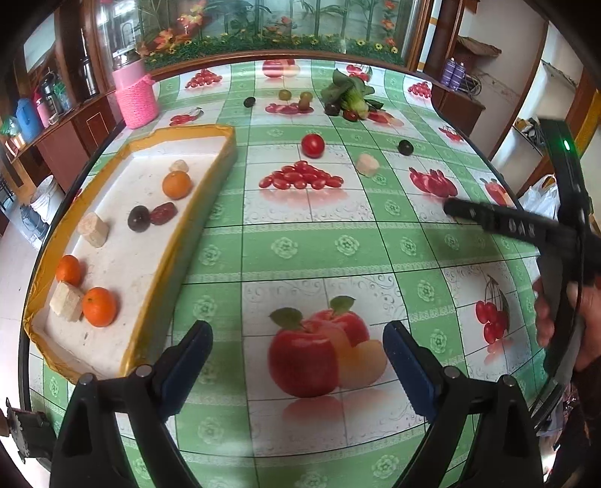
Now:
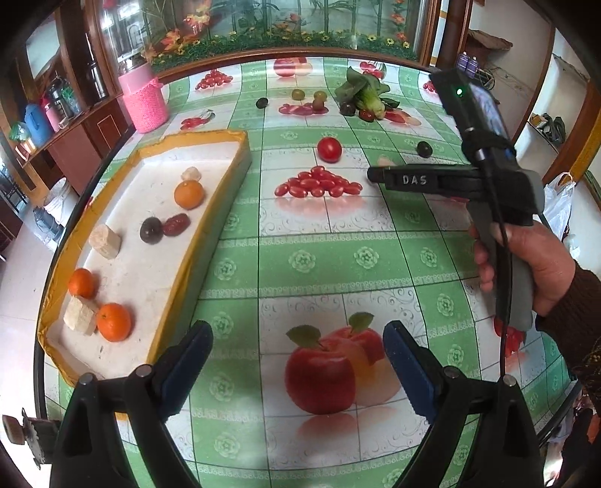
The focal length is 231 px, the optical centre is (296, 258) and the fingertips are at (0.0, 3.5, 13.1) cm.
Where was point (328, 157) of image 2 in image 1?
[311, 153]
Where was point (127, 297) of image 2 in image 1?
[113, 283]
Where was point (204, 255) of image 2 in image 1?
[189, 241]
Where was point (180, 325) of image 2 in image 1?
[163, 309]
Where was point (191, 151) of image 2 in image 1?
[180, 145]
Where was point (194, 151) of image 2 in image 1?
[182, 145]
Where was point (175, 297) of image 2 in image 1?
[159, 282]
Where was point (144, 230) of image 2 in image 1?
[131, 218]
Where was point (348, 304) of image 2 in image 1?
[329, 288]
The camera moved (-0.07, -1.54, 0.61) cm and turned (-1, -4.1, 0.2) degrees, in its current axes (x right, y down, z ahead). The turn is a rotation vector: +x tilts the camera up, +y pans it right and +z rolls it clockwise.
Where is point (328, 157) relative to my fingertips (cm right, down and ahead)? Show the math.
Same point in image 1: (311, 153)
Lens distortion: too large to triangulate
Estimated depth ≈ 25.3 cm
Right of the camera ≈ 3.7 cm
Down from the camera ≈ -11.9 cm
Offset = (right, down, depth) − fingertips = (3.7, -11.9, 25.3) − (0.0, 3.5, 13.1) = (3.7, -15.4, 12.2) cm
Is that point where the fingertips would close? no
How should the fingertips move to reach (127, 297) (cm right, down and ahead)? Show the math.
Same point in image 1: (113, 283)
Lens distortion: too large to triangulate
Estimated depth ≈ 17.7 cm
Right of the camera ≈ -16.4 cm
Down from the camera ≈ 3.7 cm
Offset = (right, down, depth) − fingertips = (-16.4, 3.7, 17.7) − (0.0, 3.5, 13.1) = (-16.4, 0.2, 4.6) cm
Is that point where the fingertips would close? no
